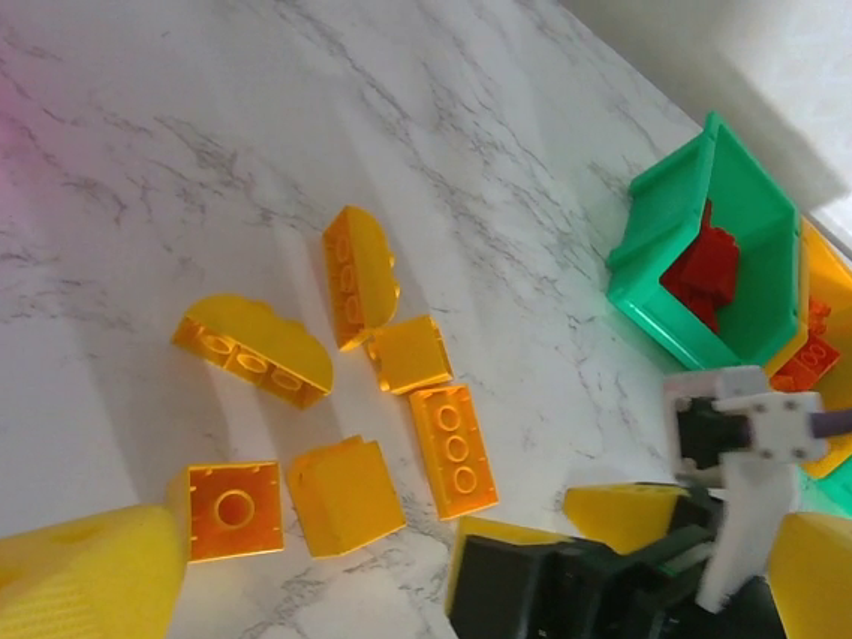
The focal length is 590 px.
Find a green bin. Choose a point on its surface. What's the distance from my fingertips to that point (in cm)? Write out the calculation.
Where the fingertips would meet: pixel (475, 539), depth ~ 9.5 cm
Green bin: pixel (673, 328), depth ~ 40.0 cm
Ahead = object depth - fingertip depth = 40.0 - 9.5 = 30.5 cm
Right of the fingertips ~ 13.8 cm
Down from the fingertips ~ -4.9 cm
Distance = sqrt(ahead**2 + right**2 + down**2) = sqrt(30.5**2 + 13.8**2 + (-4.9)**2) = 33.8 cm
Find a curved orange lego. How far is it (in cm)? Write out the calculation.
Pixel: (237, 332)
Opposite edges: (191, 308), (331, 382)
Span in pixels = sqrt((331 - 191)**2 + (382 - 308)**2) = 158 px
Actual span ~ 6.1 cm
Distance = focal length * actual span / span in pixels = 590 * 6.1 / 158 = 22.8 cm
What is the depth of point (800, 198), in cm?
71.7
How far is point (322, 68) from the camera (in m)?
0.338
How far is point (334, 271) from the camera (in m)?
0.291
